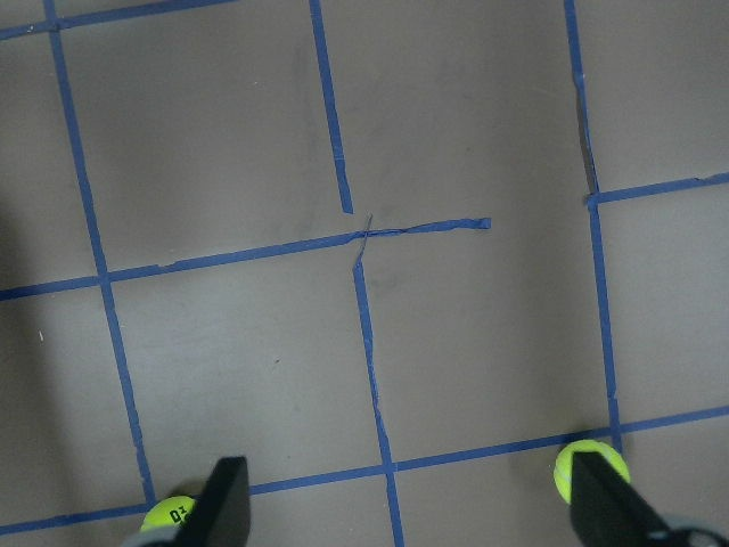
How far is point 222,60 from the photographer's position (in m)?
0.494

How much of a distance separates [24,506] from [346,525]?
0.333m

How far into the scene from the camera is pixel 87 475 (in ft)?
1.764

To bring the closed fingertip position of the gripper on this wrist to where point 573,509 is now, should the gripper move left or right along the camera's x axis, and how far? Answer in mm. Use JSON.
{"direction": "right", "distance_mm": 45}

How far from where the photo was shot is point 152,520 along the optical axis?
1.624 feet

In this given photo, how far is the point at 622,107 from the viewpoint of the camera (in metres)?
0.511

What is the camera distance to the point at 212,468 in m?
0.541

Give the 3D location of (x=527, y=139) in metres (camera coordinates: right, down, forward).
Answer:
(0.157, -0.132, 0.512)

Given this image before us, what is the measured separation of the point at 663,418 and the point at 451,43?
43.7 centimetres

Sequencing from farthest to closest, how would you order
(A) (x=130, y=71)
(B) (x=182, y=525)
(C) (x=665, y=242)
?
(C) (x=665, y=242) > (A) (x=130, y=71) > (B) (x=182, y=525)

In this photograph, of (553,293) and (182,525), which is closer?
(182,525)

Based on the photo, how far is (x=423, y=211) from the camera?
51.7 cm

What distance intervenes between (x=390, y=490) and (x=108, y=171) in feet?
1.390

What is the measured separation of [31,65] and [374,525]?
0.563 meters

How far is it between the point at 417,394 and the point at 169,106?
37.0 centimetres

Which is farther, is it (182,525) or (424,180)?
(424,180)

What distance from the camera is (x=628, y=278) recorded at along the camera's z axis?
1.743 ft

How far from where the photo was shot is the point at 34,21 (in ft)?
1.588

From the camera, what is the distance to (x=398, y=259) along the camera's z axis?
522 millimetres

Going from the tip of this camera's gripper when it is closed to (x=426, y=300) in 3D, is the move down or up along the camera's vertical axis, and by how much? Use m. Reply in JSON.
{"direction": "up", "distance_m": 0.033}

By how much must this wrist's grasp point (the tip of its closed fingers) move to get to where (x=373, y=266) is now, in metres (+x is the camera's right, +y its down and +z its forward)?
(-0.005, -0.067, 0.361)

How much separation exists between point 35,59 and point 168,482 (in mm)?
429

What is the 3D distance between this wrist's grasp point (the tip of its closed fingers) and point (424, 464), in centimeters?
41.4

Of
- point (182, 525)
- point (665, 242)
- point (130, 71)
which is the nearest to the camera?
point (182, 525)

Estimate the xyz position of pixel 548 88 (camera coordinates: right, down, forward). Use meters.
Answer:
(0.175, -0.180, 0.507)

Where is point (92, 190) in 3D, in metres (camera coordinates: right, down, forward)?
(-0.261, -0.081, 0.504)

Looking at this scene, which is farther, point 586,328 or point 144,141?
point 586,328
